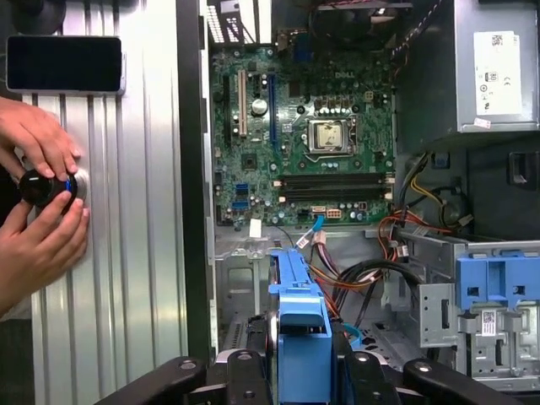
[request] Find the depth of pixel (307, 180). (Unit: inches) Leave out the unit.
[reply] 17.9
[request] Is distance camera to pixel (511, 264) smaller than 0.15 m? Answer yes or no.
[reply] No
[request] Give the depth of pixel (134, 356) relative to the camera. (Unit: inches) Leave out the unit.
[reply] 18.8
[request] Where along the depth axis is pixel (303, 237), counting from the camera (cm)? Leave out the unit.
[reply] 40.9
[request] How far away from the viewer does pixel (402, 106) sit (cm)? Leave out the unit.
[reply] 44.9
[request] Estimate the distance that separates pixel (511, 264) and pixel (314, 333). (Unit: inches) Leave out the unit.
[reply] 10.5
